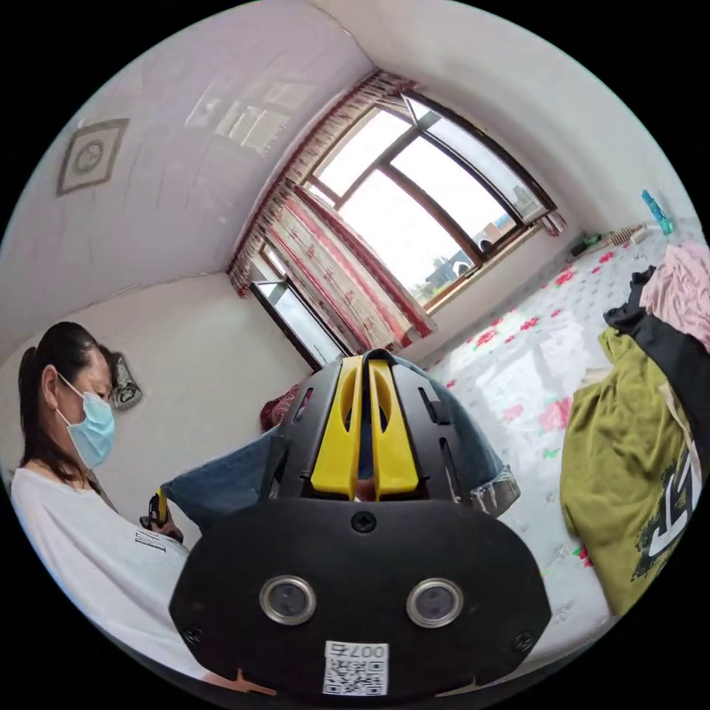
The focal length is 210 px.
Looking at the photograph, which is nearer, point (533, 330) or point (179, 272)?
point (533, 330)

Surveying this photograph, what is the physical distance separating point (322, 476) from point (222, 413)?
2072mm

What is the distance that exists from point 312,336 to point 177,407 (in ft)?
5.171

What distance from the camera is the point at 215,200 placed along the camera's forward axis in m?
1.389

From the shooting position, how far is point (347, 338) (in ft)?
7.161

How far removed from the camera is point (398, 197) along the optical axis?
1642 mm

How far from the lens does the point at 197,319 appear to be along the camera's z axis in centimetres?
186.7

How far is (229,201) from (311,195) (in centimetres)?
87.9

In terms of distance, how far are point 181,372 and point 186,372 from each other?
0.052m

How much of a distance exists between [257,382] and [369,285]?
151.9 centimetres

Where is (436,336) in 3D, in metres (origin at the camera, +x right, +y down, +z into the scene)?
(0.742, -0.236, 1.832)

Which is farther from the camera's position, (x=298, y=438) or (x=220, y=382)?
(x=220, y=382)

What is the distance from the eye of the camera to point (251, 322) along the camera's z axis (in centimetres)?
234.4

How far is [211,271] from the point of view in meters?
2.187

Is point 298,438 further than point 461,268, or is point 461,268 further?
point 461,268

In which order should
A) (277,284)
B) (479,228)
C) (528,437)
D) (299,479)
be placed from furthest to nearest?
(277,284) → (479,228) → (528,437) → (299,479)

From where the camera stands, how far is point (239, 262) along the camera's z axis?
2220 millimetres

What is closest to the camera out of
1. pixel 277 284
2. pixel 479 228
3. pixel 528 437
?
pixel 528 437

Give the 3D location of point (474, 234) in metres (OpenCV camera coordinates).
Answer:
(1.127, -1.217, 1.579)

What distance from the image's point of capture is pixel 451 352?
5.301ft

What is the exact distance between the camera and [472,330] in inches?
63.41

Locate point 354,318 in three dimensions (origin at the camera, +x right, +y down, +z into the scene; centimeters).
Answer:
(-2.1, -44.5, 207.2)

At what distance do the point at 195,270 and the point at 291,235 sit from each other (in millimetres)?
1307
